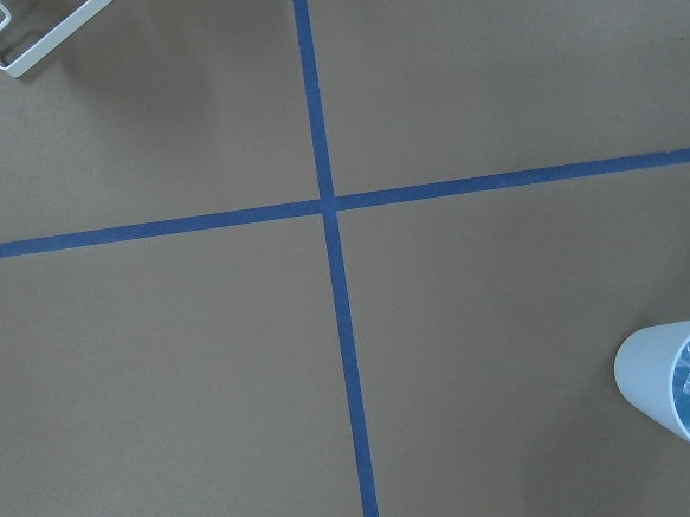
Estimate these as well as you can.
how far away is the point at 407,170 from the camera in this shot
Report lengths in mm.
379
More than 220mm between the camera and the point at 459,401? Answer yes or no.
yes
What's the range from the camera to the point at 92,62 (mm)?
384
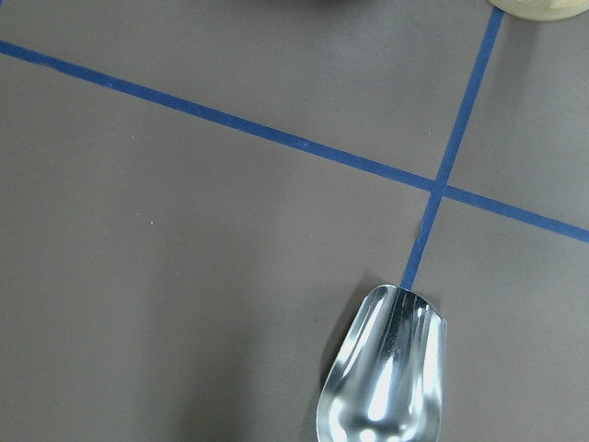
how far away is the point at 104,200 from the camera in this shot
Report lengths in mm.
355
More than 200mm between the camera and the point at 207,79? Answer yes or no.
yes
What's the range from the camera to the point at 188,254 (mm)?
357
